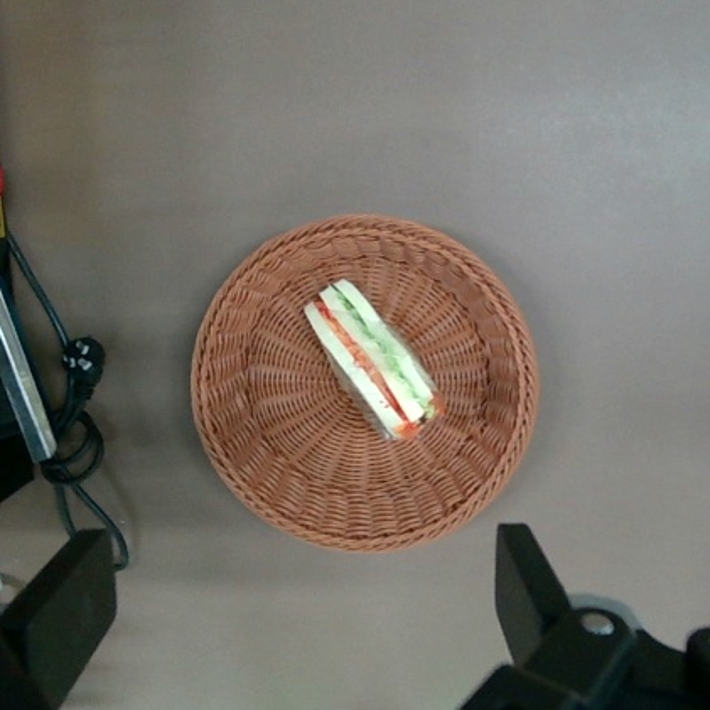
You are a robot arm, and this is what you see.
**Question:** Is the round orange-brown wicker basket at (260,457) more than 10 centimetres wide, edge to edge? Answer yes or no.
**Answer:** Yes

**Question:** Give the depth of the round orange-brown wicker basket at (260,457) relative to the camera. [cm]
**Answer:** 58.9

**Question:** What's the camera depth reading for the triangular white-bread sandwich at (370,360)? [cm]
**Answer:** 51.3

